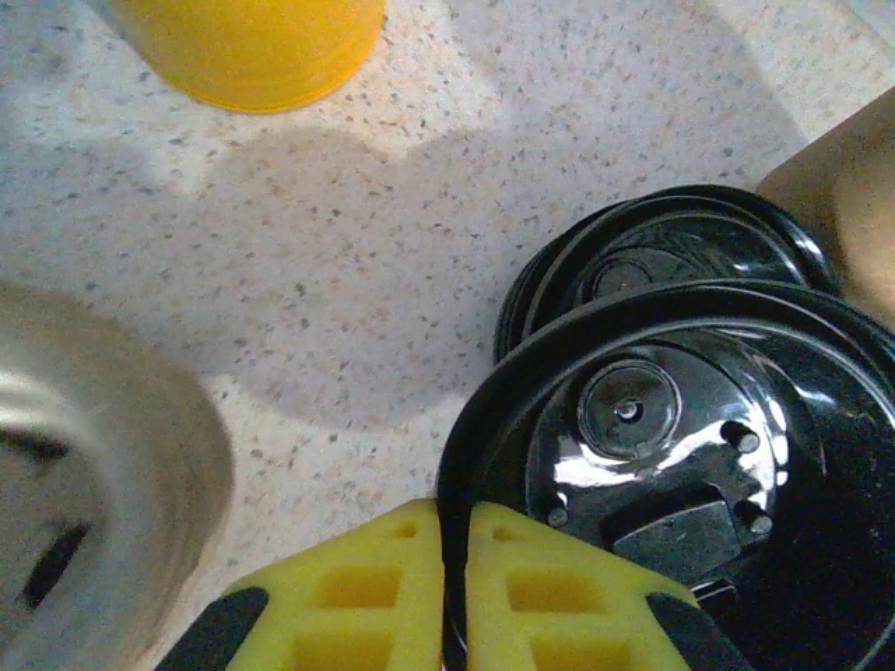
The yellow cup located at (252, 41) remains still. In the picture, must the round black plastic lid located at (657, 460) travel down or up to get to it?
Up
Across the image, toward the yellow cup located at (252, 41), which way does the round black plastic lid located at (657, 460) need to go? Left or right?
Left
After the gripper moves 16cm in its pointing direction, are the fingertips beyond the point level with the yellow cup located at (252, 41)? Write 1 for yes and 0 for no.
1
